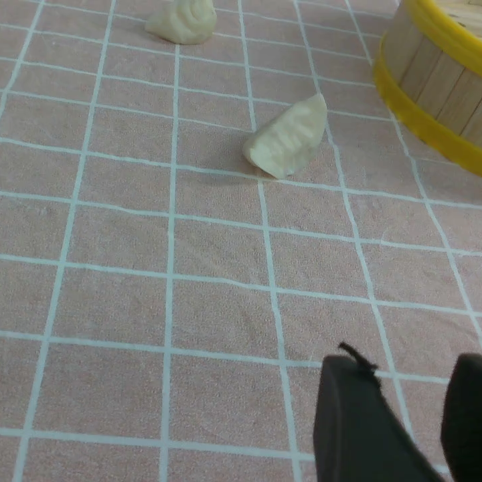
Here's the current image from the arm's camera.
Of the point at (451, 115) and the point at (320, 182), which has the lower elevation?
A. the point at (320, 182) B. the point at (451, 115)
A
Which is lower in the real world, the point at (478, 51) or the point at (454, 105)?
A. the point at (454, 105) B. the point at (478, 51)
A
